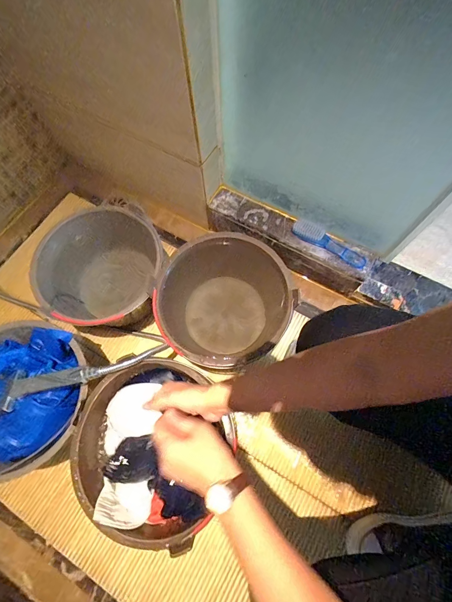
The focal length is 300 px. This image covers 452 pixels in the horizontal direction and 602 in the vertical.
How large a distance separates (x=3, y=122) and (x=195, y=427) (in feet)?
2.990

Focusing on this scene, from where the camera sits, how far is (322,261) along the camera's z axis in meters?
0.715

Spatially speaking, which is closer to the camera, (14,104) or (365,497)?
(365,497)

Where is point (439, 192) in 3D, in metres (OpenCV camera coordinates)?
(0.382, -0.194, 0.530)

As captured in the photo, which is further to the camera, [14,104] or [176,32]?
[14,104]

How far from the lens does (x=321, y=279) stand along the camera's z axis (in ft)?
2.525

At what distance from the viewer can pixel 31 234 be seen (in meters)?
0.912

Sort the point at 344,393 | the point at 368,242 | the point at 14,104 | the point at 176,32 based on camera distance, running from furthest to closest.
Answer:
the point at 14,104, the point at 368,242, the point at 176,32, the point at 344,393

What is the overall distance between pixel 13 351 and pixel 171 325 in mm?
326

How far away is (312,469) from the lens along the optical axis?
643mm

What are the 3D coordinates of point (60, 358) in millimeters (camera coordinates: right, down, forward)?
(-347, 120, 621)

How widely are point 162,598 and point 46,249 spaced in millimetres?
746

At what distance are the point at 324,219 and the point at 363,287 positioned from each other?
20.1 centimetres

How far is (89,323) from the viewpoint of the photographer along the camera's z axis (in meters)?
0.595

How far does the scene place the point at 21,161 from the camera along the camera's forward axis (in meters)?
0.850

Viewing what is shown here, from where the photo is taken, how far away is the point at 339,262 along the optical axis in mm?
701

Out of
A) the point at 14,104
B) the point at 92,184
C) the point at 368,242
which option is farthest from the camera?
the point at 92,184

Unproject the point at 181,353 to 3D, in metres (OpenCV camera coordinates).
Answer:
(-0.083, 0.098, 0.555)

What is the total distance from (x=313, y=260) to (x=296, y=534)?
58.5 centimetres

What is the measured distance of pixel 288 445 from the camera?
2.172ft

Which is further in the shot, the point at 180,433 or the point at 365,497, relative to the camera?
the point at 365,497

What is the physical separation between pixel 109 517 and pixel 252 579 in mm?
268

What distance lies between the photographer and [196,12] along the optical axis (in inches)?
18.27
